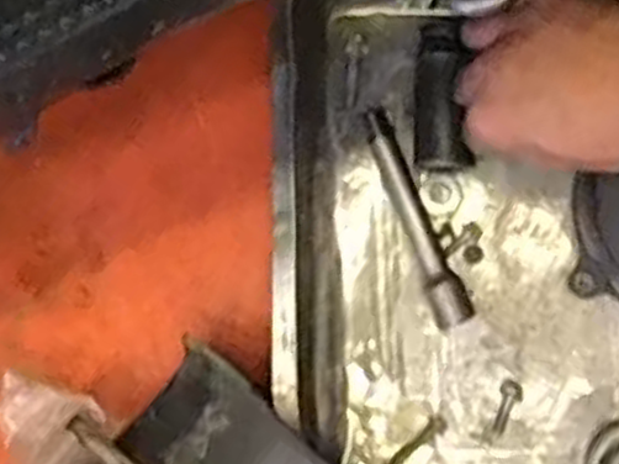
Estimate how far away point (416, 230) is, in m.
0.482
